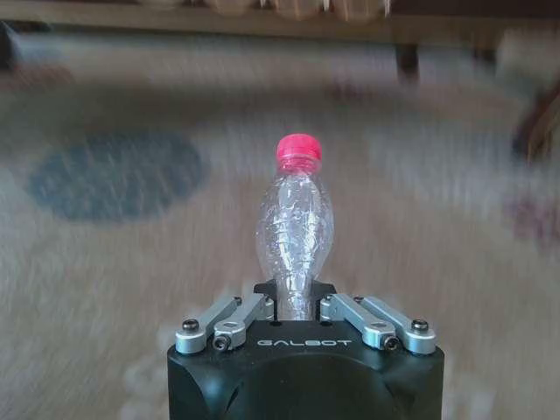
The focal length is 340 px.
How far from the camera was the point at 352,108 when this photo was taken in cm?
113.0

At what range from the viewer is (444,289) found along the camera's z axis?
552 mm

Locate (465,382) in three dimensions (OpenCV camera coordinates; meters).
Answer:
(0.242, 0.218, 0.433)

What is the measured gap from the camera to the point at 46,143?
0.811 meters

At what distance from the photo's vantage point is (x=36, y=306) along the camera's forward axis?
472 mm

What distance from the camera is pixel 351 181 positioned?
782 millimetres

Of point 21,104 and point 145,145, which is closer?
point 145,145

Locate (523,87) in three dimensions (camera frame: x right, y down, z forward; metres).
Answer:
(1.047, -0.531, 1.433)

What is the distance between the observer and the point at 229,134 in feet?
3.011

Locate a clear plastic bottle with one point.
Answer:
[294, 224]

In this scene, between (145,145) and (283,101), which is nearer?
(145,145)

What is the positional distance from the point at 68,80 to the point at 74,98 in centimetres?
17.2

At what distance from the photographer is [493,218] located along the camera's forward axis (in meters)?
0.712

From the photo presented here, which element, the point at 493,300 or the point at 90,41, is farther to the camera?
the point at 90,41

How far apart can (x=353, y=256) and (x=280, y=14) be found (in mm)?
427

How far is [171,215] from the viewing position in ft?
2.108

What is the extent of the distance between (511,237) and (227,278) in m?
0.557

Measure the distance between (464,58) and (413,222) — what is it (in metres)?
1.594
